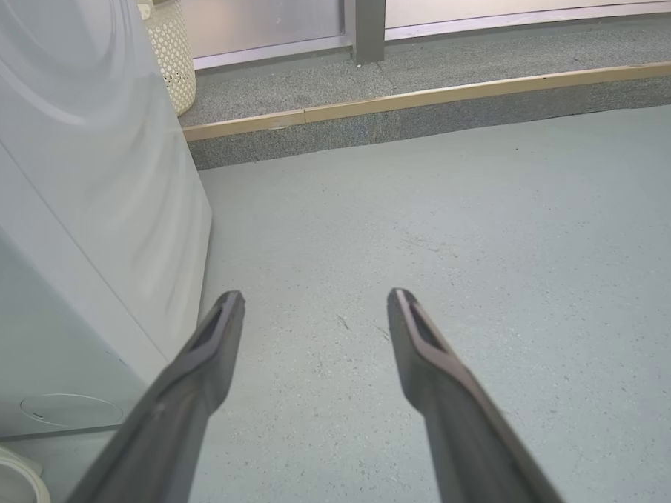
For this image, determine the depth of the raised kerb at (x=473, y=93). Give it in inches. A rough figure will do. Number only.
37
Find how much deeper the perforated cream bin at (x=168, y=42) is than the spot at (x=430, y=376) in this image. Give it in inches. A rough figure will do. Number only.
28
Let me know the depth of the spot at (x=246, y=366). Give it in inches. A rough figure will do. Number only.
22
Tell me by how much the spot at (x=140, y=386) is farther from the camera than the spot at (x=23, y=469). Give it in inches. A rough figure will do. Number only.
4
From this vantage point, how far off is the spot at (x=499, y=329)? Give it in inches. A rough figure will do. Number only.
24
please estimate depth for the spot at (x=139, y=64)
Give it in inches. A rough figure will do. Number only.
20
How far is the raised kerb at (x=473, y=93) to the perforated cream bin at (x=168, y=42)? Give it in inches. A rough figure will do. Number only.
30
